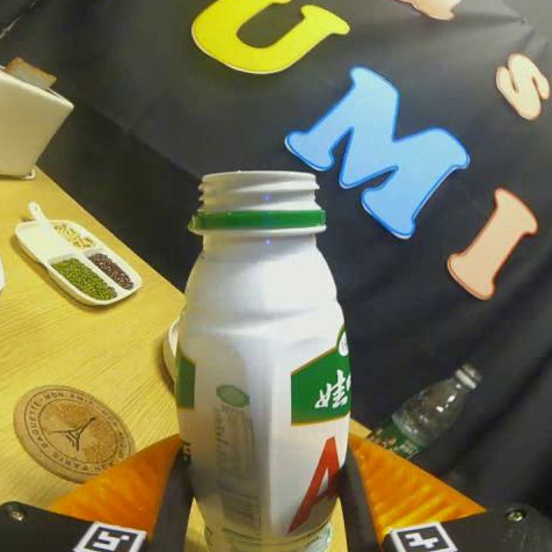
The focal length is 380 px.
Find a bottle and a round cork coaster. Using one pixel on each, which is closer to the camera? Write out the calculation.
Bottle: at (264, 347), depth ≈ 9.1 cm
Round cork coaster: at (73, 434), depth ≈ 23.8 cm
Depths: 9.1 < 23.8
Closer: bottle
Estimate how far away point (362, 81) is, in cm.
73.3
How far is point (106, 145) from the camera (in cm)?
77.7
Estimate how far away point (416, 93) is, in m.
0.73
